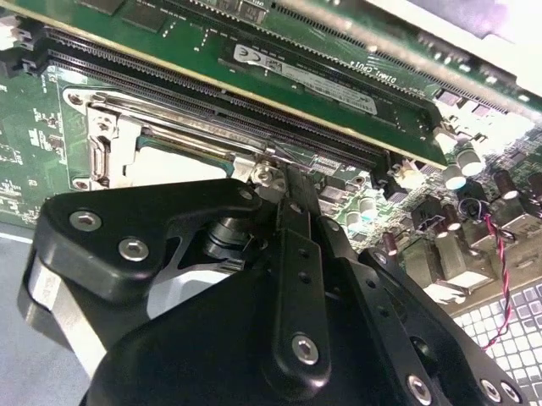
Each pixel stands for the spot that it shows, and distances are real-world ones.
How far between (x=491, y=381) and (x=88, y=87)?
6.28 inches

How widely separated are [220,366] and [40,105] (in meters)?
0.134

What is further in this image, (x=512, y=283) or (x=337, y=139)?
(x=512, y=283)

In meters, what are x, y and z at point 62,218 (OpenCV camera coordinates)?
(-0.044, 0.004, 0.070)

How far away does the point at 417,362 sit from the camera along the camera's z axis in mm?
71

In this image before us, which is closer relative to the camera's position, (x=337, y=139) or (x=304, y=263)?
(x=304, y=263)

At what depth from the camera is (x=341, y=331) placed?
0.266ft

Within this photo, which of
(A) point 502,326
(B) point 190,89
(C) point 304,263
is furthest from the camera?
(A) point 502,326

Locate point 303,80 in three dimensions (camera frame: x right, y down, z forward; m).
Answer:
(0.010, -0.036, 0.102)

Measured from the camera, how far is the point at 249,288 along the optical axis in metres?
0.082

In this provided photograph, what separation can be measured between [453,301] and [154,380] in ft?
0.612

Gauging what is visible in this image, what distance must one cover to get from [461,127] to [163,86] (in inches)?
4.66

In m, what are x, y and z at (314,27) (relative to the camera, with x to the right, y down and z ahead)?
(0.014, -0.056, 0.107)

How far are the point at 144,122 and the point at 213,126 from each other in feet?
0.092

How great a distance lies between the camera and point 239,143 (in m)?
0.145

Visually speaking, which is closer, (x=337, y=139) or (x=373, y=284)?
(x=373, y=284)

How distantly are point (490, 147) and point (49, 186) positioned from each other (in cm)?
21.6

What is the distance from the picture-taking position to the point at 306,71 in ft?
0.347

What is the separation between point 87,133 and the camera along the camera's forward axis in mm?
147

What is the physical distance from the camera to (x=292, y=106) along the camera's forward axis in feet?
0.306

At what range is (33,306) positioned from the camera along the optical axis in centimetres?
7.7

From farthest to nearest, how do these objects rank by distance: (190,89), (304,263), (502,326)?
1. (502,326)
2. (190,89)
3. (304,263)

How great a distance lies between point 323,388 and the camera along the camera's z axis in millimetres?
64
